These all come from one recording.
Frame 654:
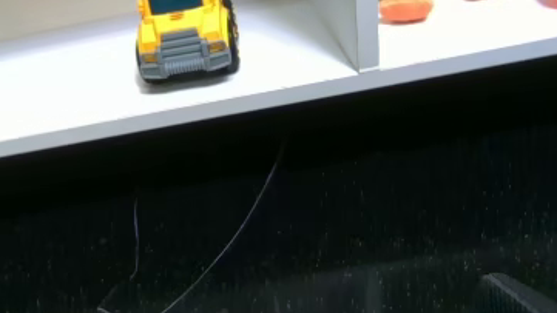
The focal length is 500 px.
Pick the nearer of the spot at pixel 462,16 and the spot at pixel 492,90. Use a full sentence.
Of the spot at pixel 462,16 and the spot at pixel 492,90, the one in front from the camera's view is the spot at pixel 462,16.
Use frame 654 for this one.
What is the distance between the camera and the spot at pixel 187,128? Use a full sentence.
The spot at pixel 187,128 is at a depth of 0.445 meters.
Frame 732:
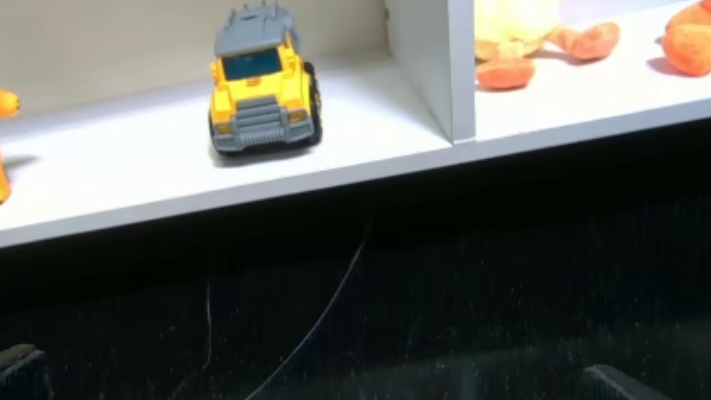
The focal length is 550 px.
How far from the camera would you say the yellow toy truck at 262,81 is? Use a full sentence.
Relative to the camera, the yellow toy truck at 262,81 sits at a depth of 0.299 meters.
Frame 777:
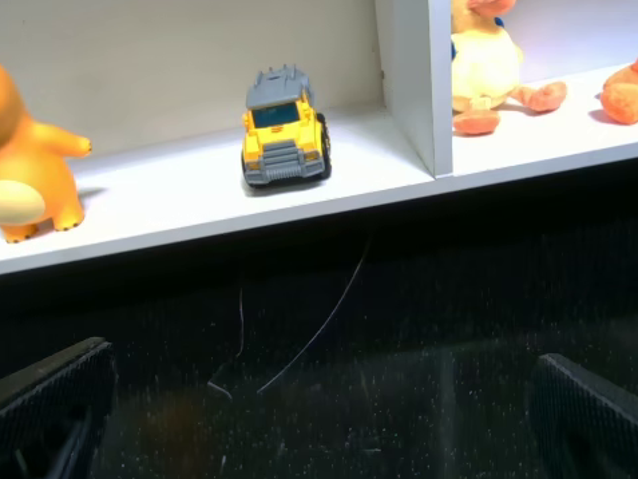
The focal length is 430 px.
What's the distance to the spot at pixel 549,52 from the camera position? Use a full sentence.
Relative to the camera, the spot at pixel 549,52 sits at a depth of 0.415 meters.
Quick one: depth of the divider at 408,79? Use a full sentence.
In this image, the depth of the divider at 408,79 is roughly 0.319 meters.
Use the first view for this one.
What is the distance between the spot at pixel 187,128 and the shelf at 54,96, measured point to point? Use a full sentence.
Going straight from the spot at pixel 187,128 to the shelf at 54,96 covers 0.141 meters.
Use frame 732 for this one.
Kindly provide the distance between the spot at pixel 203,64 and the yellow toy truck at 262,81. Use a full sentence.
distance from the spot at pixel 203,64 to the yellow toy truck at 262,81 is roughly 0.168 meters
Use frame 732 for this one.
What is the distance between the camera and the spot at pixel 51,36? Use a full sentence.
In camera coordinates, the spot at pixel 51,36 has a depth of 0.413 meters.
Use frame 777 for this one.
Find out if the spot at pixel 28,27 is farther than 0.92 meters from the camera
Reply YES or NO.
NO
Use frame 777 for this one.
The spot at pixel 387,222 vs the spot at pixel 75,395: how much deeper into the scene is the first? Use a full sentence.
The spot at pixel 387,222 sits deeper in the scene than the spot at pixel 75,395, by 0.345 meters.
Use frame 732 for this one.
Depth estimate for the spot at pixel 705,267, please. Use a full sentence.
The spot at pixel 705,267 has a depth from the camera of 0.331 meters.
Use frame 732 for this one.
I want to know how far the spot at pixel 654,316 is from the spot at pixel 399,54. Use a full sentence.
In the real scene, the spot at pixel 654,316 and the spot at pixel 399,54 are separated by 0.229 meters, point to point.
